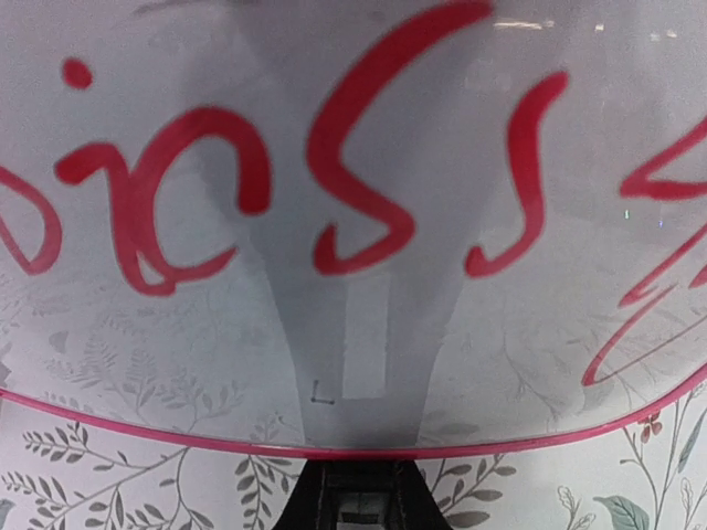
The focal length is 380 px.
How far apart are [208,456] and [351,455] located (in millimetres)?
46

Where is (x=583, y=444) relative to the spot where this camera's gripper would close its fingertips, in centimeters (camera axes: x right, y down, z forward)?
(7.3, 0.6, 0.4)

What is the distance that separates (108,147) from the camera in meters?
0.051

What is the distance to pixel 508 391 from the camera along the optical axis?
81 millimetres

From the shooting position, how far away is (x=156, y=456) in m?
0.094

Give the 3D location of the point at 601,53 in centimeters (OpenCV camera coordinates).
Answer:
(3.8, -3.2, 4.3)

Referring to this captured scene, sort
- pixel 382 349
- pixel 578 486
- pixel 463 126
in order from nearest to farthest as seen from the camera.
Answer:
pixel 463 126
pixel 382 349
pixel 578 486

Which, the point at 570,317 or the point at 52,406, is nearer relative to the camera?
the point at 570,317

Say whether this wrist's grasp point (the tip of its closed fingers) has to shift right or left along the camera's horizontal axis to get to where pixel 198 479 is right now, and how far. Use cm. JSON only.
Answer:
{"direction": "left", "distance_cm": 4.8}

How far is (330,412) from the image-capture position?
0.085 m

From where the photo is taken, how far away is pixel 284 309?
0.068m

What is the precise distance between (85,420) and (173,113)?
109 millimetres

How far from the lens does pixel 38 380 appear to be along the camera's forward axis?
0.088 meters

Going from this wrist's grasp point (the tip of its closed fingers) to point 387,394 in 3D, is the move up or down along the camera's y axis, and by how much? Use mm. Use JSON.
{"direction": "up", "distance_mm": 23}

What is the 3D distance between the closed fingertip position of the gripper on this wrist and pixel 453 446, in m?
0.026

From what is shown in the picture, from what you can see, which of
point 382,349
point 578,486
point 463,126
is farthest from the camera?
point 578,486

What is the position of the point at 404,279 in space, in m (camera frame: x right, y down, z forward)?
(0.008, 0.003, 0.063)

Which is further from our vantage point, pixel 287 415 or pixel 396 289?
pixel 287 415

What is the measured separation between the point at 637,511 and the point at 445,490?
0.259 ft

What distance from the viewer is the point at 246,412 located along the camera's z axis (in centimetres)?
8.8

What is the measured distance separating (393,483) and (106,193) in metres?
0.079

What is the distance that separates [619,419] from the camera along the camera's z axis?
9.7cm

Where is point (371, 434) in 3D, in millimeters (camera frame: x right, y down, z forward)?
(4, 44, 89)

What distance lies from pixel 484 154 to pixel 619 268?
0.128 feet

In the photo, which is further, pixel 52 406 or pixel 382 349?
pixel 52 406

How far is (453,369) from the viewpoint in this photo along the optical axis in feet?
0.246
